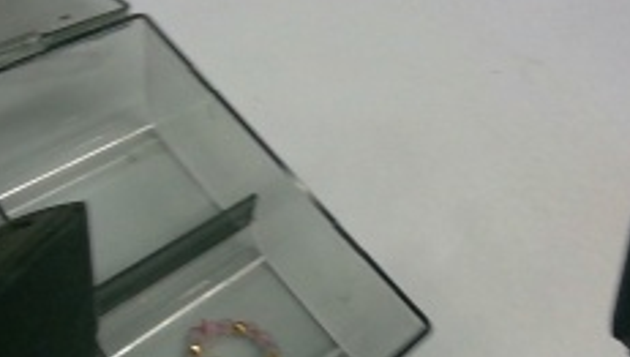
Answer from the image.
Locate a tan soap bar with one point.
Can't see any tan soap bar
Give a pixel on the box, and its distance along the optical axis in millimeters.
[295, 183], 155 mm
